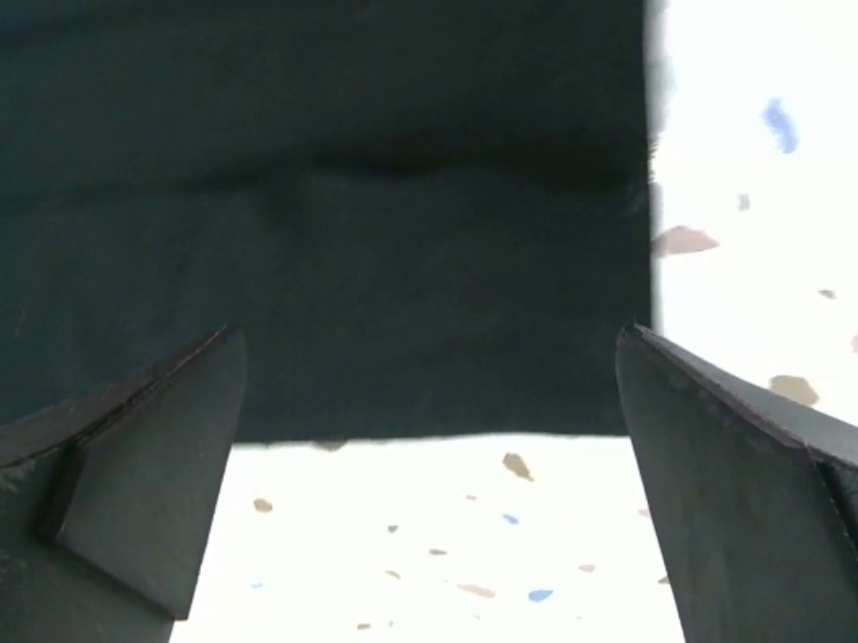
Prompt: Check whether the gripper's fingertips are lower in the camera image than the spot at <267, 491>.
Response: no

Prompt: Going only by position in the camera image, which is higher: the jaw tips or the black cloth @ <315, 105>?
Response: the black cloth @ <315, 105>

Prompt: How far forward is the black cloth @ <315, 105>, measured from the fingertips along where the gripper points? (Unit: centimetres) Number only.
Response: 9.4

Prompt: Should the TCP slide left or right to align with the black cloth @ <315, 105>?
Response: left

